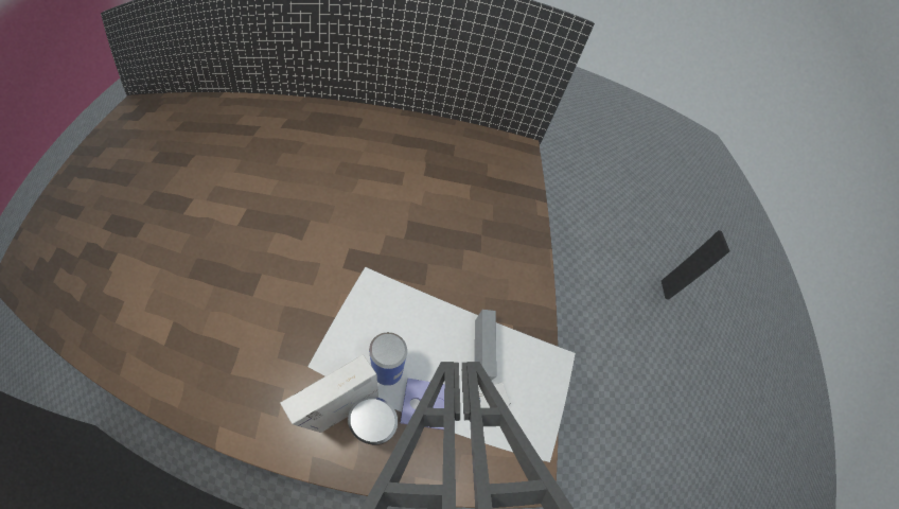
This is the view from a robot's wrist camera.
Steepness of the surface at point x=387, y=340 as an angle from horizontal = 0°
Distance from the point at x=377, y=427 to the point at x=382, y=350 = 11 cm
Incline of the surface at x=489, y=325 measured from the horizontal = 0°
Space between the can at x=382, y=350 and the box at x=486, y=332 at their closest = 13 cm
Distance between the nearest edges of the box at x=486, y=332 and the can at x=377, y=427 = 16 cm
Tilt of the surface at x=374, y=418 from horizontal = 0°
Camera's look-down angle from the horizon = 55°
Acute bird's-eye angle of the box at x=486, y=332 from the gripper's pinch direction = 88°
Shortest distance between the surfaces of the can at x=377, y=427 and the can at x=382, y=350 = 4 cm
